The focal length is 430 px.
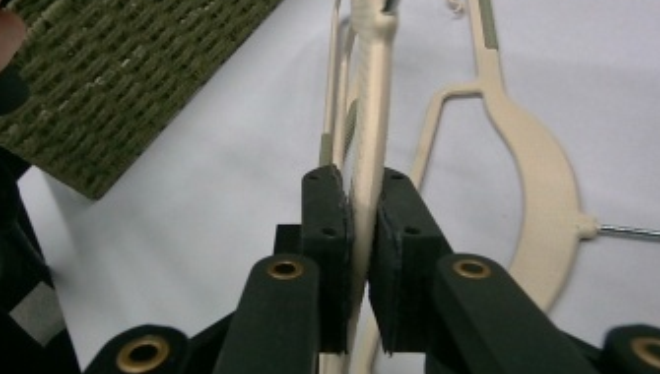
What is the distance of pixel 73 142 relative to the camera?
0.322 metres

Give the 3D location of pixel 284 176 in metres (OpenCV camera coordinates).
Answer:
(-0.027, -0.007, 0.252)

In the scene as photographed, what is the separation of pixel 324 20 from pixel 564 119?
20.8cm

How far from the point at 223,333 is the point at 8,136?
0.318m

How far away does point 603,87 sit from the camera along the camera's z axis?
0.602 feet

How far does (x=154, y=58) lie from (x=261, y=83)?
0.091m

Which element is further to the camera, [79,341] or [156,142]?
[156,142]

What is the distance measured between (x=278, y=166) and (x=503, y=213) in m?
0.134

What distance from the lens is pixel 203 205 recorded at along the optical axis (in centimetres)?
27.4

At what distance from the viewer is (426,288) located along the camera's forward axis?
0.265 feet

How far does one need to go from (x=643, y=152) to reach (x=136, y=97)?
0.329 metres

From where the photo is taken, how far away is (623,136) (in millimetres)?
168

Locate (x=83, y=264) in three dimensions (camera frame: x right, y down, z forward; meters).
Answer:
(-0.179, 0.056, 0.305)

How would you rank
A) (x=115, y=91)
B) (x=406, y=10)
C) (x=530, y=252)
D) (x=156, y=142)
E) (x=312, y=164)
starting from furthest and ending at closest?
(x=156, y=142), (x=115, y=91), (x=406, y=10), (x=312, y=164), (x=530, y=252)

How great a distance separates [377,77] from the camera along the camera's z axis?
83 mm

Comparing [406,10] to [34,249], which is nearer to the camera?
[406,10]

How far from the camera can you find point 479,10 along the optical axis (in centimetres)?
24.6

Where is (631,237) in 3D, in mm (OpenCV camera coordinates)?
(101, 17, 147)

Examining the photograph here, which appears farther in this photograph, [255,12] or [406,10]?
[255,12]

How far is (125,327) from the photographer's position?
0.245 meters

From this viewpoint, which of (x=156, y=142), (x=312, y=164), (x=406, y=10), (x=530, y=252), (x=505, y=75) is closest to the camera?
(x=530, y=252)

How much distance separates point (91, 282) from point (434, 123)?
0.247 meters

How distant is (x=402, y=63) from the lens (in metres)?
0.256
